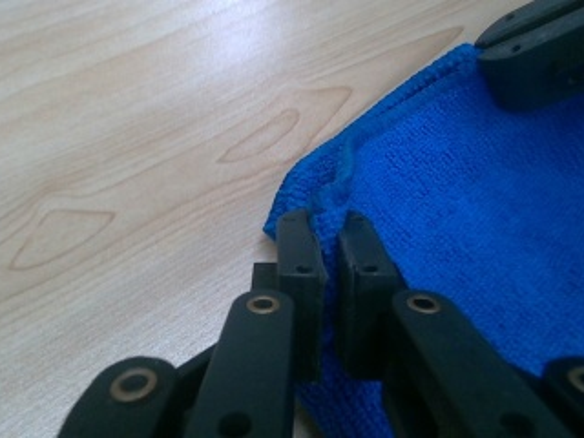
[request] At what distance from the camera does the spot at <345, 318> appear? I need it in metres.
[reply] 0.077 m
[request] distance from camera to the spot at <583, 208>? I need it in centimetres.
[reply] 12.2 cm
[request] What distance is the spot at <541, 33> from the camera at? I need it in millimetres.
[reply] 113 mm
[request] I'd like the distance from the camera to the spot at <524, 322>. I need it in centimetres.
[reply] 10.0 cm
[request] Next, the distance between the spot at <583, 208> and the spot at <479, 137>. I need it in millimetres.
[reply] 37 mm
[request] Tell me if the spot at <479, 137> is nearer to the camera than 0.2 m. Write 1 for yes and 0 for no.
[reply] 1
